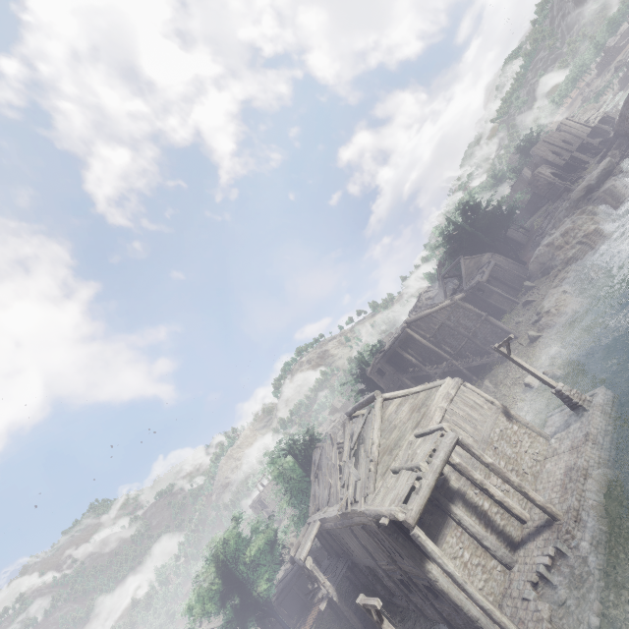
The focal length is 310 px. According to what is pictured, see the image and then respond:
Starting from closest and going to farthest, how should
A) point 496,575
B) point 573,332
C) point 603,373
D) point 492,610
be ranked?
point 492,610 → point 496,575 → point 603,373 → point 573,332

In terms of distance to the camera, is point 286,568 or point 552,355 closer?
point 552,355

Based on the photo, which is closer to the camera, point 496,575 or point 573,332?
point 496,575

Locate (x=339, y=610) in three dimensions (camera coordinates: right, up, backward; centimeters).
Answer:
(164, -1940, -2059)

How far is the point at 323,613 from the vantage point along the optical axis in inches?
1045

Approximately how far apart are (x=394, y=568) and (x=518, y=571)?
17.6 feet

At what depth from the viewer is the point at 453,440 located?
14008mm

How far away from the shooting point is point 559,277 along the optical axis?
1276 inches

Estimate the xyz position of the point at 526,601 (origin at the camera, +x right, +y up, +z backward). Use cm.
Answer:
(766, -1039, -1137)

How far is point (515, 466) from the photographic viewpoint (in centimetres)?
1605

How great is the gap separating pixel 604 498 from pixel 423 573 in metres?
8.08

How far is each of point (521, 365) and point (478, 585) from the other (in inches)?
419

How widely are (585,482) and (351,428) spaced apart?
1087 cm

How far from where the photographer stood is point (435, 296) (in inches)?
2857

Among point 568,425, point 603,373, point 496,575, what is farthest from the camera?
point 603,373

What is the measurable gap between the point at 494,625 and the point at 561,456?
7927 mm

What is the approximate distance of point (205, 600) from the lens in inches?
1057

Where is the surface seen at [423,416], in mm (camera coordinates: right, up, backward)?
(5892, -5519, -17062)

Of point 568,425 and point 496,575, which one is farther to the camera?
point 568,425

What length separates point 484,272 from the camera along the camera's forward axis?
39156 mm

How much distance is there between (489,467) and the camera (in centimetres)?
1359

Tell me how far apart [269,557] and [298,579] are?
781 cm

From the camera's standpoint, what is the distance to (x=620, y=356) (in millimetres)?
17875
